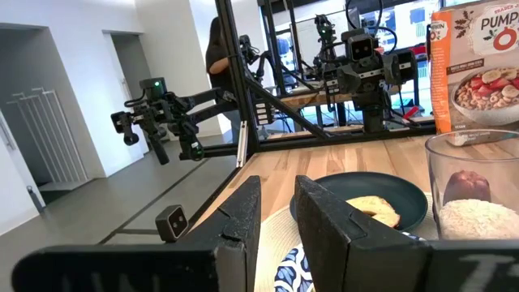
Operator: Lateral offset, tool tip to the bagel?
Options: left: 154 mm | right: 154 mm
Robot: right: 154 mm
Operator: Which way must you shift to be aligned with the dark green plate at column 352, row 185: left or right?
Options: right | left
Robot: right
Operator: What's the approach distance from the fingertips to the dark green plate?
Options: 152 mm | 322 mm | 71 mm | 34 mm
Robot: 322 mm
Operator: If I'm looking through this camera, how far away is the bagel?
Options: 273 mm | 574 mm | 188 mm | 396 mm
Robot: 396 mm
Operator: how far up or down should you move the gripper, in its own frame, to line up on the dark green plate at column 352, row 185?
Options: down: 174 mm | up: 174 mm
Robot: down: 174 mm
